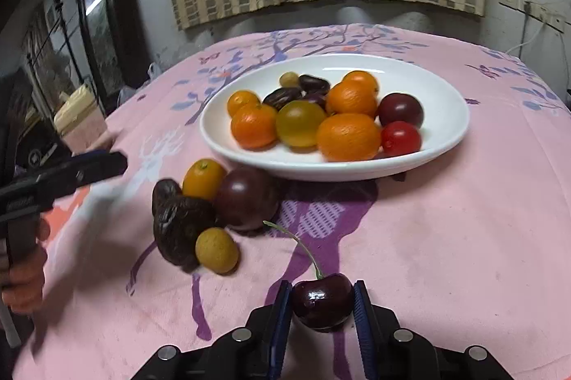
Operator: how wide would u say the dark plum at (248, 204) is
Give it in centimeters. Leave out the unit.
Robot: 3.9
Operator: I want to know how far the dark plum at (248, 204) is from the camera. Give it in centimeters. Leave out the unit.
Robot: 14.1
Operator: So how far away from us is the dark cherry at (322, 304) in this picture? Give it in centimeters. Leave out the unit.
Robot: 10.7
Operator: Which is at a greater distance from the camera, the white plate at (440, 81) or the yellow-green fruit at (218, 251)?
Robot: white plate
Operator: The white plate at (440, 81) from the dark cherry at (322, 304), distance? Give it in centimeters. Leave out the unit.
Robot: 26.1
